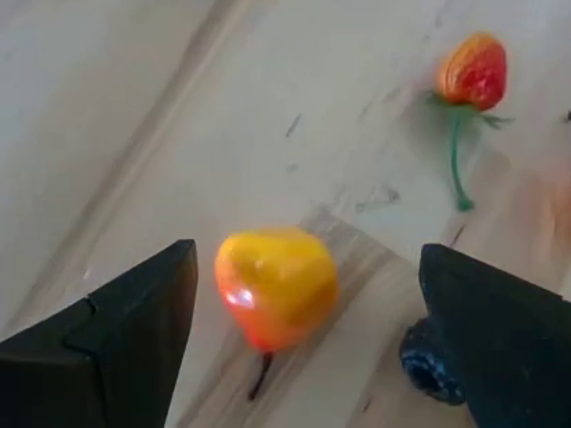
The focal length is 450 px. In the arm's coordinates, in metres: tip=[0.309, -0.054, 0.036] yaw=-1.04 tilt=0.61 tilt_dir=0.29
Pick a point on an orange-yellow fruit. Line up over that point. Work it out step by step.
Orange-yellow fruit: at (275, 288)
Where the gripper would land: (304, 262)
Offset right in the image: about -0.009 m
Offset up in the image: about -0.007 m
Image right, in the arm's axes = (cos(yaw), sin(yaw)) = (cos(-1.04), sin(-1.04)) = (0.506, -0.862)
Image up, in the arm's axes = (-sin(yaw), cos(yaw)) = (0.862, 0.506)
Move = offset right * image right + offset up * image up = -0.009 * (0.506, -0.862) + (-0.007) * (0.862, 0.506) = (-0.011, 0.004) m
New position = tip + move = (0.309, -0.054) + (-0.011, 0.004) = (0.298, -0.050) m
Length of the move = sqrt((-0.011)^2 + 0.004^2) = 0.012 m
Lined up before the move (within 0.02 m)? 0.012 < 0.02, so yes
